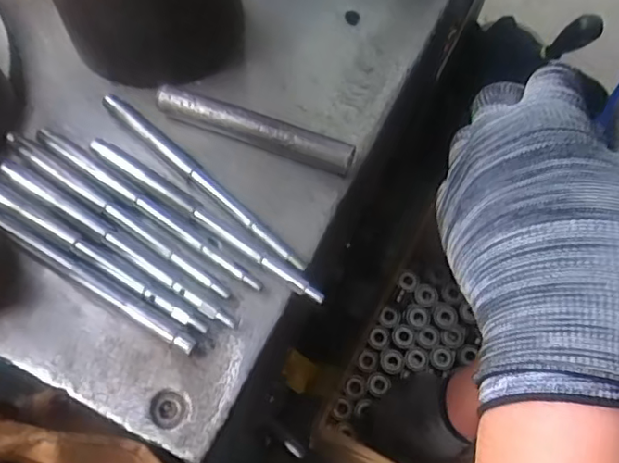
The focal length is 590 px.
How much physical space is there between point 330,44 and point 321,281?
400mm

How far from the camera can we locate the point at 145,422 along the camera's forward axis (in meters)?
0.333

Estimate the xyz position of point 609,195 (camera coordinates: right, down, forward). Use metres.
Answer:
(0.112, -0.013, 0.219)

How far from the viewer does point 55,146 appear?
39.6 centimetres

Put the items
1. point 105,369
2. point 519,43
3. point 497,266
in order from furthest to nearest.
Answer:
1. point 519,43
2. point 105,369
3. point 497,266

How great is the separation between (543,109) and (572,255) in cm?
6.4

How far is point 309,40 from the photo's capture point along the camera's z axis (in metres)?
0.459

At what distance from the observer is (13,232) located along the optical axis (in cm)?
37.0

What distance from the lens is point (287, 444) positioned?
2.249 feet

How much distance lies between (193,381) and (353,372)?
438 millimetres

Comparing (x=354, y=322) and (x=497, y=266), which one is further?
(x=354, y=322)

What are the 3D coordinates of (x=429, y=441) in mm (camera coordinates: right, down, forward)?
(127, 222, 621)

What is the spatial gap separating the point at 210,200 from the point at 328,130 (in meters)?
0.104

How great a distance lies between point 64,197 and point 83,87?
0.318 ft

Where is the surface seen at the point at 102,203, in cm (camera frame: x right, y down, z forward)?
(-13.4, -1.8, 37.9)

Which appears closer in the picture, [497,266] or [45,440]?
[497,266]

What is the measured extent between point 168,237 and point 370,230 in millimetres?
448

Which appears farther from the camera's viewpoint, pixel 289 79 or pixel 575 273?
pixel 289 79

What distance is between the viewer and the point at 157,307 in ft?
1.149

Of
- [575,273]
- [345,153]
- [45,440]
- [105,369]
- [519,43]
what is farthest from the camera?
[519,43]

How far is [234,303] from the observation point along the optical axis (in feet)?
1.192

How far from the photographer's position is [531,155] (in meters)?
0.235

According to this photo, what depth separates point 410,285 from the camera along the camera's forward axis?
0.788 metres
